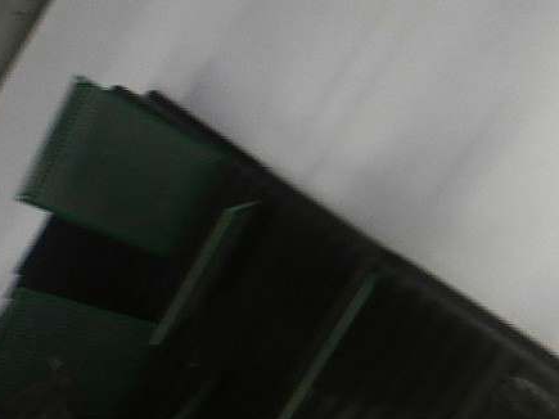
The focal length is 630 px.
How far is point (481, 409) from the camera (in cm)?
24.2
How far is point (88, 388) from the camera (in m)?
0.306
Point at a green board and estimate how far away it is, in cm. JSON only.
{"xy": [116, 170], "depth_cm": 28.0}
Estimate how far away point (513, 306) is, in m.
0.275
